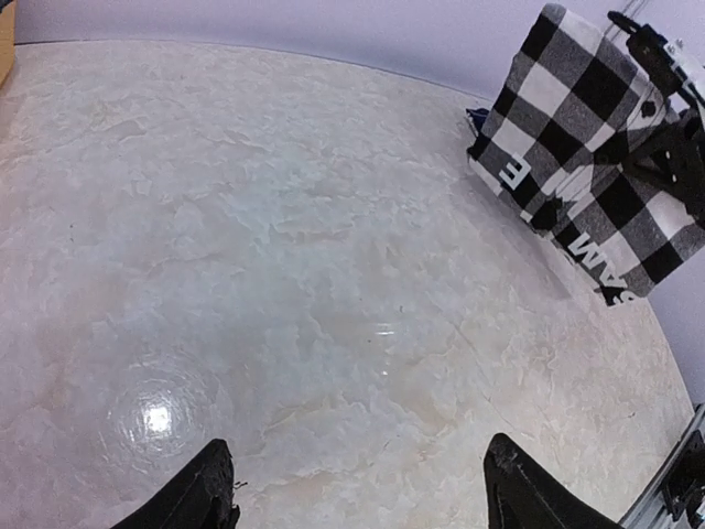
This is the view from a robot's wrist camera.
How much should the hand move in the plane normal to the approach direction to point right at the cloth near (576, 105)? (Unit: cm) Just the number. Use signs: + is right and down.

[20, -9]

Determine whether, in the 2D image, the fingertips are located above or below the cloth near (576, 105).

below

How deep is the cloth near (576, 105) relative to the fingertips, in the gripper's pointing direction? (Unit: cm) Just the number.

26

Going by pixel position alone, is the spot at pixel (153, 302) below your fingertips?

no

